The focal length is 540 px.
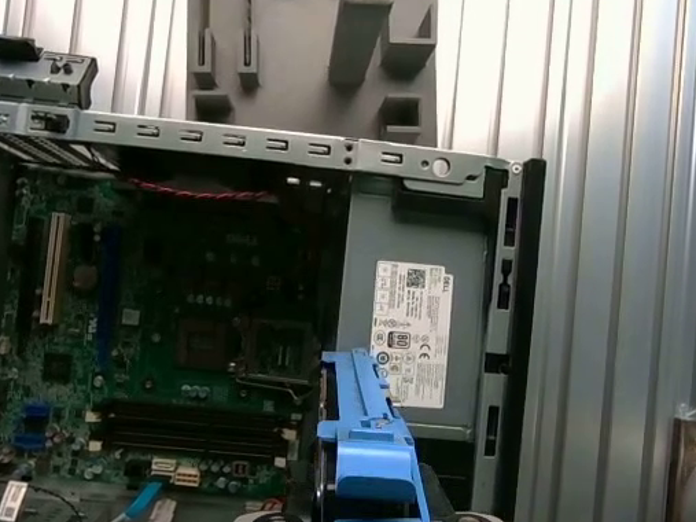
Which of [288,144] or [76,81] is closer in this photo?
[288,144]

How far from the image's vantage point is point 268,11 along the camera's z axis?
0.452 metres

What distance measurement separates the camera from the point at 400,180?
290 millimetres

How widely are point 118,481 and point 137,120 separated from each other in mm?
288

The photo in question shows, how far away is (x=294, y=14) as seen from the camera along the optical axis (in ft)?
1.489

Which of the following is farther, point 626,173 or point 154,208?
point 626,173

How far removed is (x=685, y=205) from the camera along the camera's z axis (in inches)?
19.14

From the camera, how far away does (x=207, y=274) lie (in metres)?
0.422

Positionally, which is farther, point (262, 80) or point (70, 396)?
point (262, 80)

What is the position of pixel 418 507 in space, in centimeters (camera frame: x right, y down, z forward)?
(1.6, 5.5, 11.9)

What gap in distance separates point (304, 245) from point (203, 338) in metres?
0.107

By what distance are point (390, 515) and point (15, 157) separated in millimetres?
413

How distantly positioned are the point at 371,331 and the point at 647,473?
0.335 m

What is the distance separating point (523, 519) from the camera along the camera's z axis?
45.7cm

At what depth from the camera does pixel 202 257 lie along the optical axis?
1.387ft

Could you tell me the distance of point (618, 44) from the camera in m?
0.489

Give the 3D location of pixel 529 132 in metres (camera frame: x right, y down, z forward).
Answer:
(0.157, -0.111, 0.477)
